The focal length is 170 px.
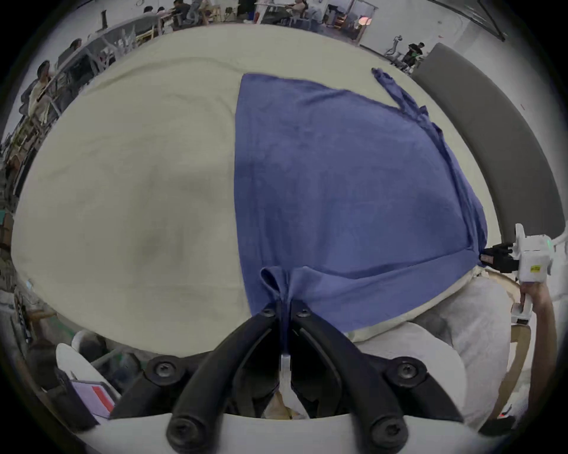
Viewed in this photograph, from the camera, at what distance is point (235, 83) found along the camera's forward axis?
202 millimetres

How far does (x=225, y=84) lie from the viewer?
19.6 centimetres
